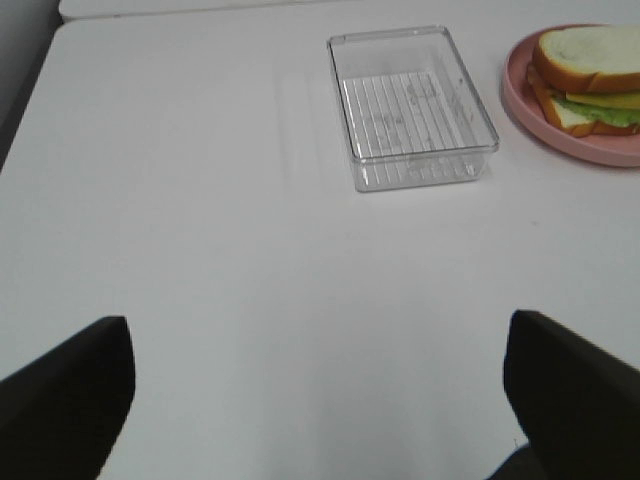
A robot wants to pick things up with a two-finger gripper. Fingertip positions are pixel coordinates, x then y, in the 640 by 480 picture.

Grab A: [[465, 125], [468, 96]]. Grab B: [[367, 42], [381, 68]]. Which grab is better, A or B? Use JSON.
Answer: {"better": "B", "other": "finger_hits_object"}

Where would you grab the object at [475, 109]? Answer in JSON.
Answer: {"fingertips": [[442, 99], [479, 89]]}

